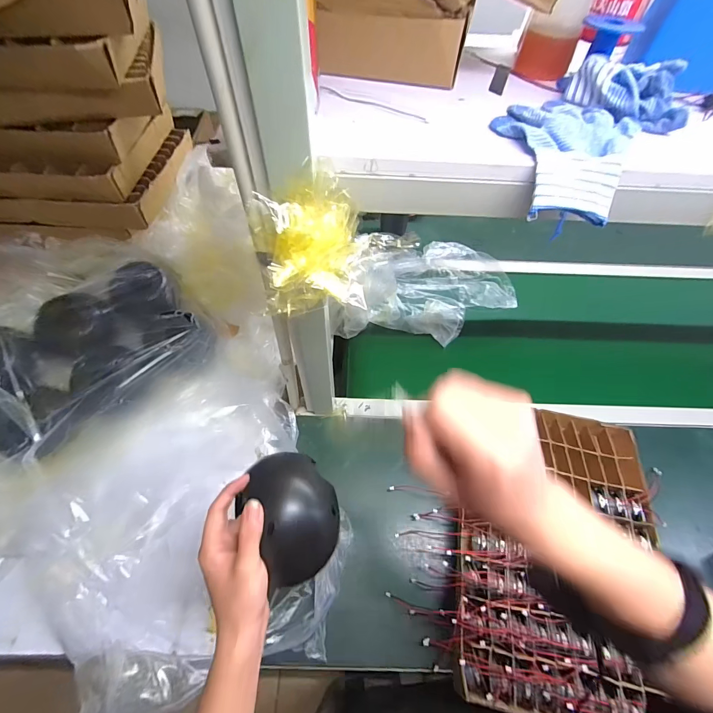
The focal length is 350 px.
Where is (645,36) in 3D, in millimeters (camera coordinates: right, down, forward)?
(351, -388, 422)

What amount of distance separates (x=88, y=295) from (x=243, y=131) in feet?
1.91

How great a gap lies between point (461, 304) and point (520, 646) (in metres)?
0.69

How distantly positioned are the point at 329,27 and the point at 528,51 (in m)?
0.26

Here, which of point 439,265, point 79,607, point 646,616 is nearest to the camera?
point 646,616

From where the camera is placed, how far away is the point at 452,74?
0.41 metres

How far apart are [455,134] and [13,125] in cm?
69.8

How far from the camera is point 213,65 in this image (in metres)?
0.24

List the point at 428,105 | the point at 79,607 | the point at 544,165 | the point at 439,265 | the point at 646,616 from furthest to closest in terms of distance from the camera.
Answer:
the point at 439,265 → the point at 79,607 → the point at 428,105 → the point at 544,165 → the point at 646,616

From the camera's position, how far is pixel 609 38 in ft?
1.30

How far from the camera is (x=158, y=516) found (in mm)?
600

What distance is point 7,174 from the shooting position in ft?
2.01

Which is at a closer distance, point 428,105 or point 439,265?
point 428,105

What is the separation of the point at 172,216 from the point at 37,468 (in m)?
0.54

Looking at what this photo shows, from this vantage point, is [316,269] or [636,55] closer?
[316,269]

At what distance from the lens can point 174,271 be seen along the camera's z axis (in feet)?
2.39

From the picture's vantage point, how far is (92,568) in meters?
0.51

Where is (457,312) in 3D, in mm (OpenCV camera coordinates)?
(258, -111, 886)

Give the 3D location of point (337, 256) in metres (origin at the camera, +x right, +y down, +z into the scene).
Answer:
(-0.016, -0.085, 0.294)

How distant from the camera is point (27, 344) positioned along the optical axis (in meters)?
0.62

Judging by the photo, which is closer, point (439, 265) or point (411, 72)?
point (411, 72)

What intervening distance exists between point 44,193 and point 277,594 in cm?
81.6

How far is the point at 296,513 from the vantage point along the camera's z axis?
1.154 ft
